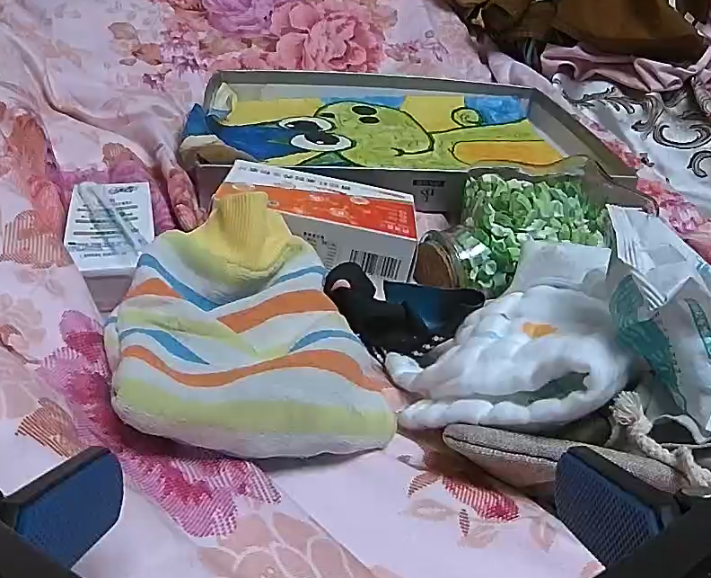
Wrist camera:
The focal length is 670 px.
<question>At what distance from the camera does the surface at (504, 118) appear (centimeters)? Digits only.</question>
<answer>69.7</answer>
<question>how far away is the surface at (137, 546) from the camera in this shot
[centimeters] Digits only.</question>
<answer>19.0</answer>
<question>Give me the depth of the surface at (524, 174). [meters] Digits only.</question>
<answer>0.470</answer>
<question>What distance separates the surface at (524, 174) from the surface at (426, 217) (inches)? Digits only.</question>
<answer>3.1</answer>
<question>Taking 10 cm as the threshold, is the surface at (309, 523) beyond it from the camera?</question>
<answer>Yes</answer>
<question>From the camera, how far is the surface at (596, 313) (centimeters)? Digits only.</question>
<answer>28.6</answer>
